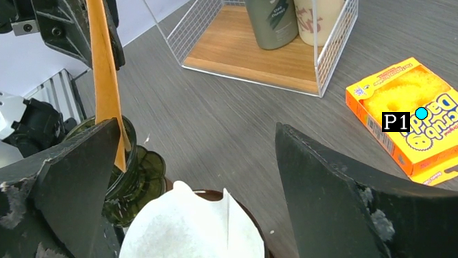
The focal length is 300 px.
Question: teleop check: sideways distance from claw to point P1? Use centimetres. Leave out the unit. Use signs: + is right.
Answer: 27.9

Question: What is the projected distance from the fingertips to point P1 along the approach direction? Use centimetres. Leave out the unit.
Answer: 13.4

